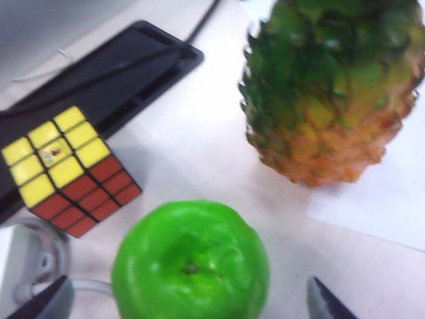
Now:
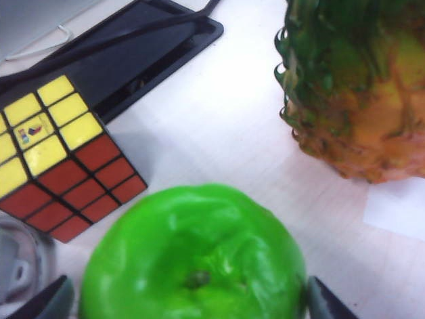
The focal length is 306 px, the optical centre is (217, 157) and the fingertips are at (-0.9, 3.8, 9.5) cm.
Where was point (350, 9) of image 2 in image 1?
[280, 80]
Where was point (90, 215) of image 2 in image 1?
[97, 215]
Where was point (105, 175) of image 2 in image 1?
[110, 185]
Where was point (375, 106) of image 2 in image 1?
[301, 139]
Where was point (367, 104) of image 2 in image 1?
[296, 137]
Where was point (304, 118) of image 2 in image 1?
[259, 141]
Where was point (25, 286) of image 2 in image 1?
[49, 271]
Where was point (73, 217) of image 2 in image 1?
[85, 218]
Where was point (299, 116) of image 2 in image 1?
[256, 140]
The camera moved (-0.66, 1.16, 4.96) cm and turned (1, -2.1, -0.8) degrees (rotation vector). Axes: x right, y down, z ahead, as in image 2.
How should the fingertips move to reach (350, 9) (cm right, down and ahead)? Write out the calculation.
In image 1: (280, 80)
Lens distortion: small
With the camera's turn undone = (280, 80) rotated by (-1, 2.1, 0.8) degrees = (293, 86)
Shift in y = 86 − 9 = 77 px
Pixels from centre = 86 − 157 = -71 px
Depth = (focal length × move down − pixels from centre × move ahead) / shift = (306 × 1.16 − (-71) × 4.96) / 77 = (354.96 − (-352.16)) / 77 = 707.12 / 77 = 9.2 cm
Right of the camera = (x − centre x) × depth / focal length = (350 − 217) × 9.2 / 306 = 4.0 cm
Down from the camera = (y − centre y) × depth / focal length = (9 − 157) × 9.2 / 306 = -4.4 cm
Offset = (right, down, depth) − fingertips = (4.0, -4.4, 9.2) − (-0.9, 3.8, 9.5) = (4.9, -8.2, -0.3) cm
If I closed now, would that point be between the fingertips? no
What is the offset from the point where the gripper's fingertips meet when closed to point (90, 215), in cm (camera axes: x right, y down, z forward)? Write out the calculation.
In image 1: (97, 215)
Lens distortion: small
With the camera's turn undone = (97, 215) rotated by (-1, 2.1, 0.8) degrees = (109, 218)
Shift in x = 109 − 90 = 19 px
Pixels from centre = 109 − 217 = -108 px
Depth = (focal length × move right − pixels from centre × move ahead) / shift = (306 × (-0.66) − (-108) × 4.96) / 19 = (-201.96 − (-535.68)) / 19 = 333.72 / 19 = 17.6 cm
Right of the camera = (x − centre x) × depth / focal length = (90 − 217) × 17.6 / 306 = -7.3 cm
Down from the camera = (y − centre y) × depth / focal length = (215 − 157) × 17.6 / 306 = 3.3 cm
Offset = (right, down, depth) − fingertips = (-7.3, 3.3, 17.6) − (-0.9, 3.8, 9.5) = (-6.4, -0.5, 8.1) cm
If I closed now, would that point be between the fingertips? no
